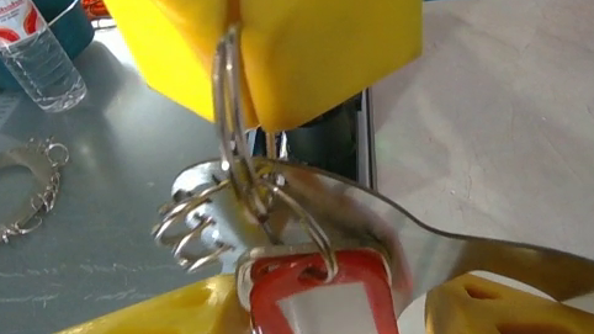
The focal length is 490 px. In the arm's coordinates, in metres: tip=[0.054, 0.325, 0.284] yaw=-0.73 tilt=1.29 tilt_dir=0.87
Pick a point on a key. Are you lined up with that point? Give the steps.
Key: at (324, 312)
Spot straight below the gripper: (336, 299)
Gap right in the picture ≈ 0.000 m
Gap up in the picture ≈ -0.007 m
Picture right, in the arm's axes = (cos(yaw), sin(yaw)) = (cos(-0.73), sin(-0.73)) = (0.745, -0.667)
Picture up, in the arm's axes = (-sin(yaw), cos(yaw)) = (0.667, 0.745)
Move = gap right × picture right + gap up × picture up = 0.000 × (0.745, -0.667) + (-0.007) × (0.667, 0.745) = (-0.005, -0.005) m
Target = tip + move = (0.054, 0.325) + (-0.005, -0.005) = (0.049, 0.320) m
Length of the move = √((-0.005)² + (-0.005)²) = 0.007 m
Lined up (within 0.02 m)? 0.007 < 0.02, so yes
